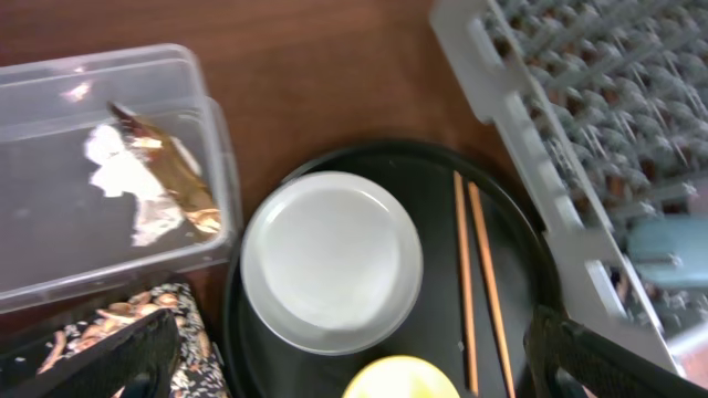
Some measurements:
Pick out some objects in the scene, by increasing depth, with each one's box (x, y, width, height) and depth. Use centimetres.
1. crumpled snack wrapper: [84, 124, 116, 123]; 35.5 cm
2. light blue cup: [627, 214, 81, 75]; 36.2 cm
3. clear plastic container: [0, 44, 242, 269]; 37.2 cm
4. white plate: [241, 172, 182, 183]; 39.4 cm
5. wooden chopstick: [454, 171, 25, 225]; 42.1 cm
6. wooden chopstick: [468, 182, 48, 216]; 42.3 cm
7. black round tray: [223, 142, 338, 256]; 42.6 cm
8. gray dish rack: [430, 0, 278, 376]; 45.6 cm

